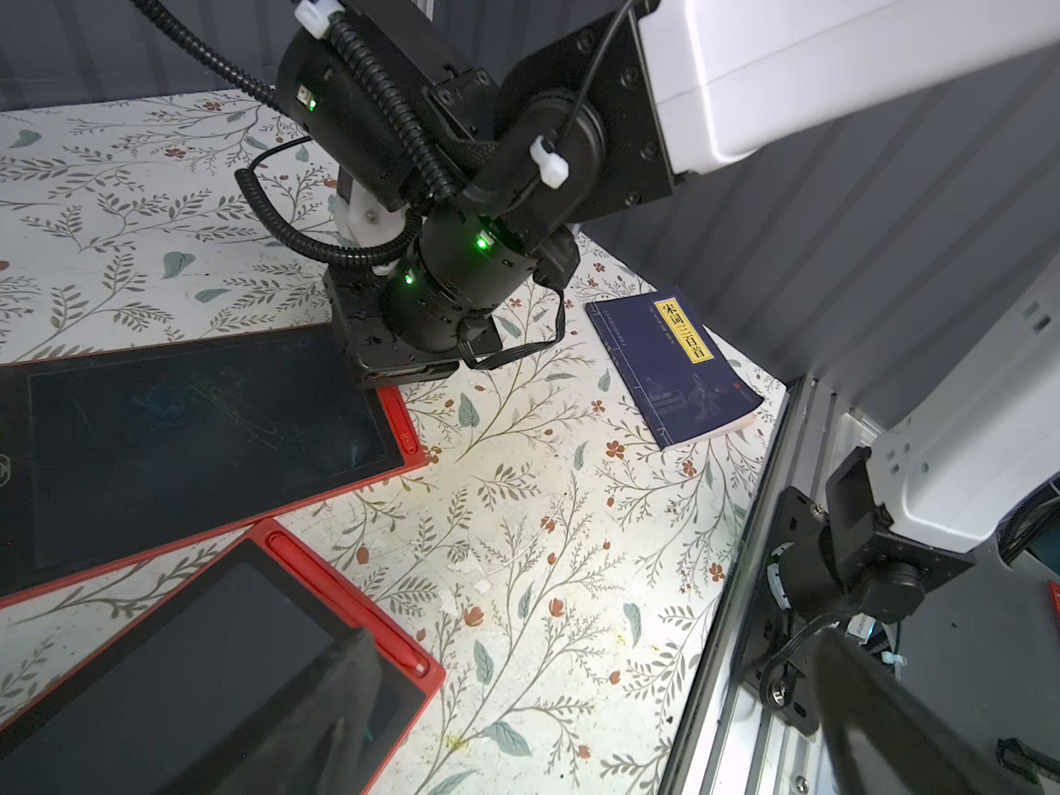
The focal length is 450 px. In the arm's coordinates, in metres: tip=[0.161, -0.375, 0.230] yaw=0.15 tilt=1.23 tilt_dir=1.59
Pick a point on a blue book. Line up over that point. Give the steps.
Blue book: pixel (670, 371)
Spot straight below the gripper: (452, 756)
Offset right in the picture ≈ 0.165 m
Offset up in the picture ≈ 0.314 m
Picture right, in the arm's axes = (cos(yaw), sin(yaw)) = (cos(0.15), sin(0.15)) = (0.989, 0.149)
Picture up, in the arm's axes = (-sin(yaw), cos(yaw)) = (-0.149, 0.989)
Move = offset right · picture right + offset up · picture up = 0.165 · (0.989, 0.149) + 0.314 · (-0.149, 0.989) = (0.116, 0.335) m
New position = tip + move = (0.161, -0.375) + (0.116, 0.335) = (0.277, -0.040) m
Length of the move = √(0.116² + 0.335²) = 0.355 m
Lined up to begin with (within 0.02 m)? 0.355 ≥ 0.02, so no
